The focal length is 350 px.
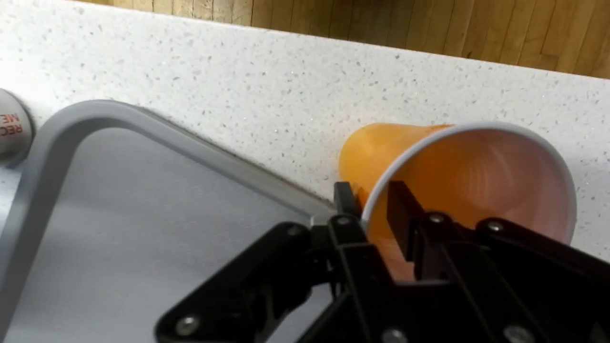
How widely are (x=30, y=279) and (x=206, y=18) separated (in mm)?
913

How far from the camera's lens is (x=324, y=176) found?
257mm

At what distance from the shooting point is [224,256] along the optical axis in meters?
0.273

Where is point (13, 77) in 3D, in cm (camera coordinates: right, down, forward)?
(-20.3, -6.2, 24.0)

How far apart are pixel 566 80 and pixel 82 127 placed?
0.334 m

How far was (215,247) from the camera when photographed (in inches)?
10.68

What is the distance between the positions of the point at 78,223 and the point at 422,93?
27.3 cm

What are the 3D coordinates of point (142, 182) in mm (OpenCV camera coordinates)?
(-123, 11, 258)

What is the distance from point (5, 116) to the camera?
0.737 ft

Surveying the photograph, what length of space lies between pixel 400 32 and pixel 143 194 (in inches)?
37.51

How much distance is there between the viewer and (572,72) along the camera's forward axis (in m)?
1.052

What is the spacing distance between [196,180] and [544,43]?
116.0cm

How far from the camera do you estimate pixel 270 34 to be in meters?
0.231

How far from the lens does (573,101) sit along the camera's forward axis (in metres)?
0.242

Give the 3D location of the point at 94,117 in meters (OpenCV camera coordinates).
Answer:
(-0.141, -0.033, 0.230)

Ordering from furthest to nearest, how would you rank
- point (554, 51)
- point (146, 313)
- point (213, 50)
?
point (554, 51), point (146, 313), point (213, 50)

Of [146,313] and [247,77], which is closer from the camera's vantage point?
[247,77]

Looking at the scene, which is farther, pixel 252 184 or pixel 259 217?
pixel 259 217

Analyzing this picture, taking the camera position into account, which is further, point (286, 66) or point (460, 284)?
point (286, 66)

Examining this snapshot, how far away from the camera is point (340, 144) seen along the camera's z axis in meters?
0.251

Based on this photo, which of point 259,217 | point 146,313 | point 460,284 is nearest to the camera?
point 460,284

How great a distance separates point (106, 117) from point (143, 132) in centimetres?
2.4

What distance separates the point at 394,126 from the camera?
0.208 m
